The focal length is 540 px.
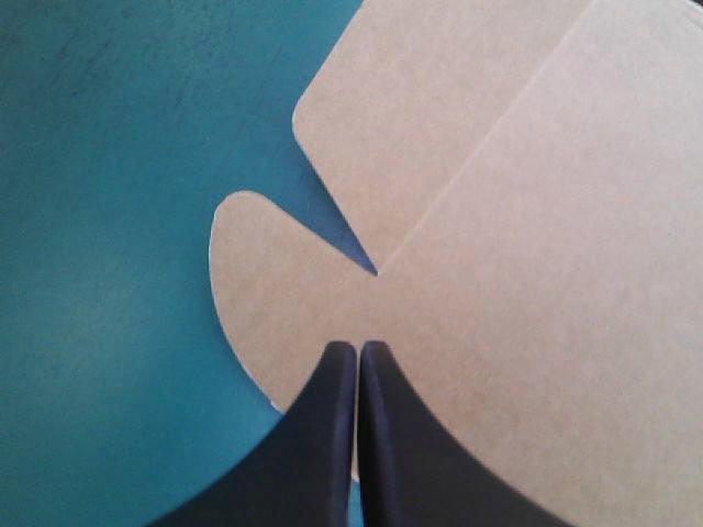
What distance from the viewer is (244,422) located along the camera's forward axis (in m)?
0.307

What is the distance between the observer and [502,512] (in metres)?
0.062

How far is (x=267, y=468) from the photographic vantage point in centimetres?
7.2

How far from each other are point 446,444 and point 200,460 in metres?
0.265

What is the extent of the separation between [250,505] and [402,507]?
17 millimetres

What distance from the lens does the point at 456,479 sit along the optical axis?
0.229 feet

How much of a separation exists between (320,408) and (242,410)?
238 mm

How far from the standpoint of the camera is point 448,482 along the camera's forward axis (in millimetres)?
69

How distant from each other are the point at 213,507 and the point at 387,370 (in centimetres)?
4.8

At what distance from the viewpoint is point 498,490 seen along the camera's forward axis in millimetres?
67

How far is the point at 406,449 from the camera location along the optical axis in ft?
0.254

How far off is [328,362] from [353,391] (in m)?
0.010

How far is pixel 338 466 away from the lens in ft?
0.240

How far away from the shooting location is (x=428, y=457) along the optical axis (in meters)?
0.075

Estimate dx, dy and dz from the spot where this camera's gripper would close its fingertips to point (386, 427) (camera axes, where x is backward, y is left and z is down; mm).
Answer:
(38, -4, -3)

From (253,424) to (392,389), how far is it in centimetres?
23.3

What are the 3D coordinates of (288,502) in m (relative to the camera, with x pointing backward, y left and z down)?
(-0.063, 0.007, 0.031)

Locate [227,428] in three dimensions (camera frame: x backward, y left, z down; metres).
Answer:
(-0.308, 0.069, 0.108)

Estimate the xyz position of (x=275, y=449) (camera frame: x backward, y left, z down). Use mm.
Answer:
(-77, 11, 30)
